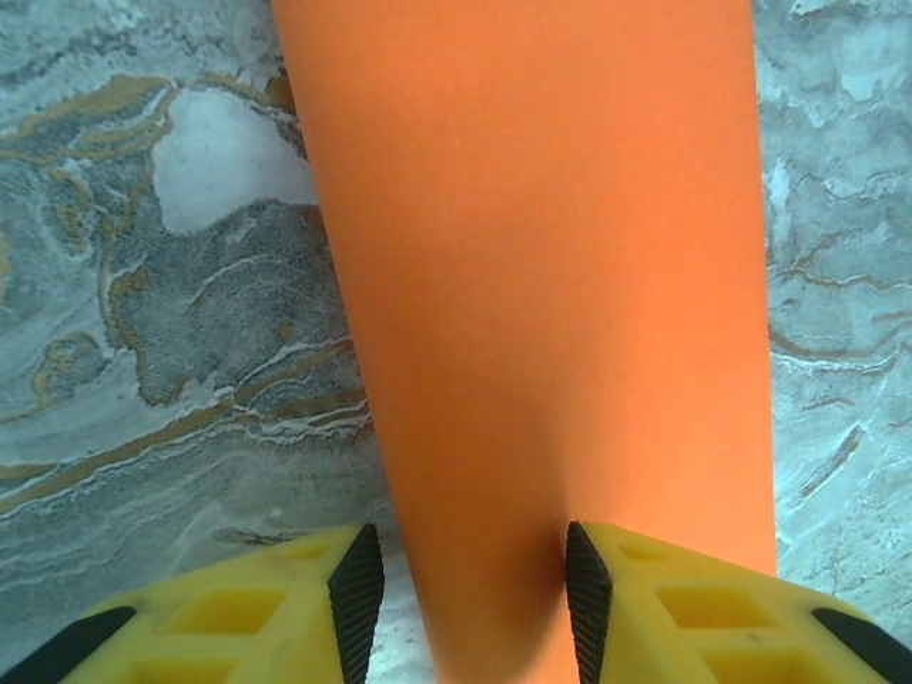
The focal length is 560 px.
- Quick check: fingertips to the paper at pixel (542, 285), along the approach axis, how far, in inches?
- Roughly 0.7 in.
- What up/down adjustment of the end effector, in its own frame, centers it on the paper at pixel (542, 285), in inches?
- Move the gripper 1.6 in up.
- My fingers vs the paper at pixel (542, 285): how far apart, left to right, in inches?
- Maybe 0.4 in right.
